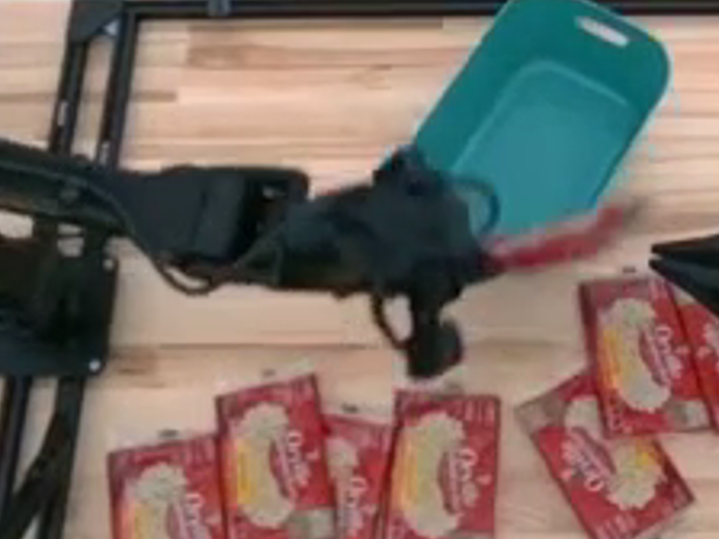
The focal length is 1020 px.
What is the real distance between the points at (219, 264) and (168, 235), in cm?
3.8
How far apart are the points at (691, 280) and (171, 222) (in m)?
0.396
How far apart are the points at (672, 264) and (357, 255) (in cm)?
27.9
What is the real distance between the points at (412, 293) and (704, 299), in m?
0.234
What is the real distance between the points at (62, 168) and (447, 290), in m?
0.287
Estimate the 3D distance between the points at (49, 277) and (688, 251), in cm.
56.2
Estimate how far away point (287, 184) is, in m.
0.705
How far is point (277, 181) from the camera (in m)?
0.713
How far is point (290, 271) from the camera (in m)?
0.713
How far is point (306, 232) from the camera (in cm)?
67.5
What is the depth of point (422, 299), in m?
0.782
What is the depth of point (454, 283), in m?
0.784
